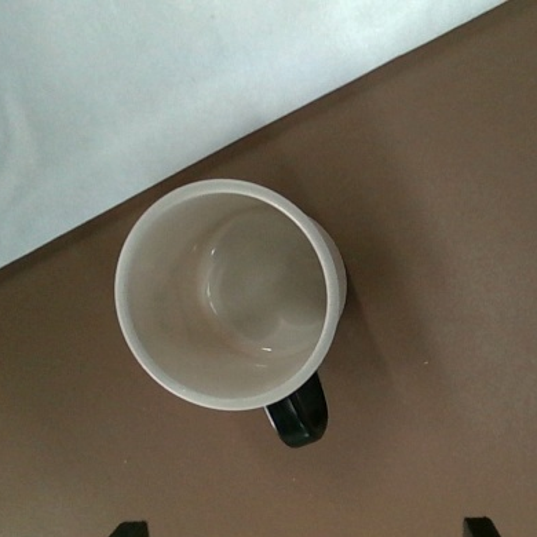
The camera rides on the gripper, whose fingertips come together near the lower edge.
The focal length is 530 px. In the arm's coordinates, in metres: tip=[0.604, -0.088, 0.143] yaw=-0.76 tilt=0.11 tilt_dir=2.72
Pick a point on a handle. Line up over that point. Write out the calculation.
Handle: pixel (299, 416)
Going straight down, the gripper lands at: (348, 397)
Gap right in the image ≈ -0.017 m
Gap up in the image ≈ 0.010 m (measured in the arm's xy plane; from this camera angle, the point appears below the landing spot)
Image right, in the arm's axes = (cos(yaw), sin(yaw)) = (cos(-0.76), sin(-0.76)) = (0.725, -0.689)
Image up, in the arm's axes = (-sin(yaw), cos(yaw)) = (0.689, 0.725)
Move = gap right × image right + gap up × image up = -0.017 × (0.725, -0.689) + 0.010 × (0.689, 0.725) = (-0.005, 0.019) m
Target = tip + move = (0.604, -0.088) + (-0.005, 0.019) = (0.599, -0.069) m
Length of the move = √((-0.005)² + 0.019²) = 0.01965 m
Lined up before moving (within 0.02 m)? 0.01965 < 0.02, so yes
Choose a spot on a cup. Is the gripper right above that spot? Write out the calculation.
Cup: pixel (232, 281)
Going straight down, the gripper lands at: (348, 397)
Gap right in the image ≈ -0.065 m
Gap up in the image ≈ 0.067 m
Image right, in the arm's axes = (cos(yaw), sin(yaw)) = (cos(-0.76), sin(-0.76)) = (0.725, -0.689)
Image up, in the arm's axes = (-sin(yaw), cos(yaw)) = (0.689, 0.725)
Move = gap right × image right + gap up × image up = -0.065 × (0.725, -0.689) + 0.067 × (0.689, 0.725) = (-0.001, 0.093) m
Target = tip + move = (0.604, -0.088) + (-0.001, 0.093) = (0.603, 0.005) m
Length of the move = √((-0.001)² + 0.093²) = 0.093 m
Lined up (within 0.02 m)? 0.093 ≥ 0.02, so no
